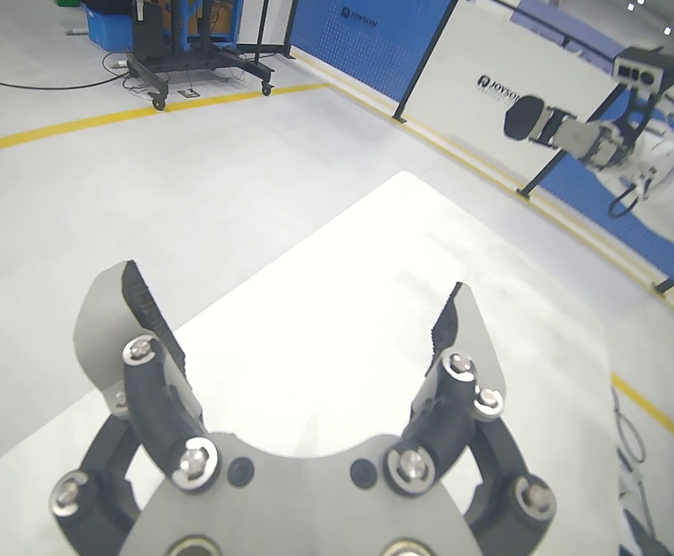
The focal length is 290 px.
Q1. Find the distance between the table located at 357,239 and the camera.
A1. approx. 509 millimetres

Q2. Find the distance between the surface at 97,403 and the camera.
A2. approx. 217 millimetres

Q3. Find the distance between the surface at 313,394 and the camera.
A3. approx. 310 millimetres

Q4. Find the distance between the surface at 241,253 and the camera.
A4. approx. 1173 millimetres

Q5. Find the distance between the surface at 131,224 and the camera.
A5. approx. 1048 millimetres

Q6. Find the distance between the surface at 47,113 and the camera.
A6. approx. 1239 millimetres

